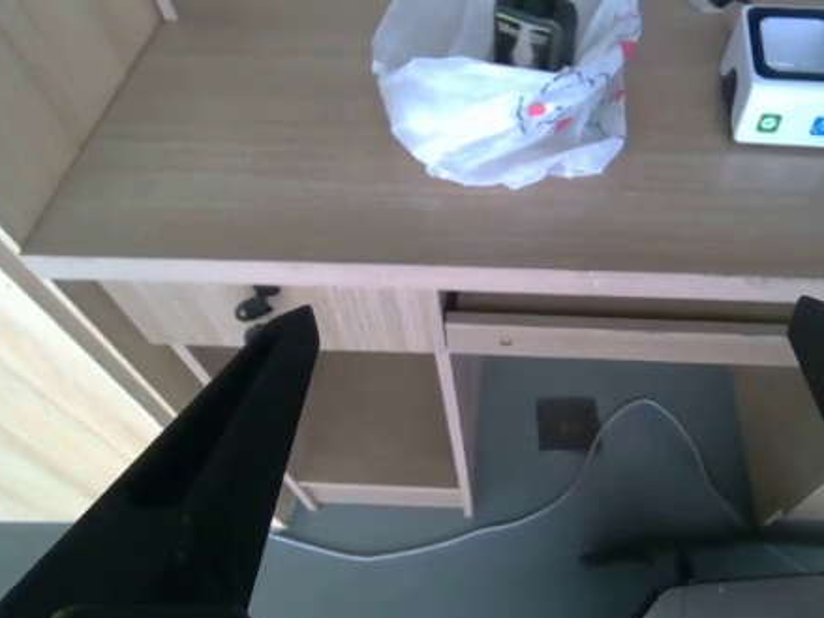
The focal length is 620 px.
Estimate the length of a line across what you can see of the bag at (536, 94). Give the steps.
Actual span ≈ 21.5 cm
Edge pixels: (381, 94), (624, 94)
Span in pixels = 624 − 381 = 243 px
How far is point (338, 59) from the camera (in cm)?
62.2
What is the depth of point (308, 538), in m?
1.081
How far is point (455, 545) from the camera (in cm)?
107.0
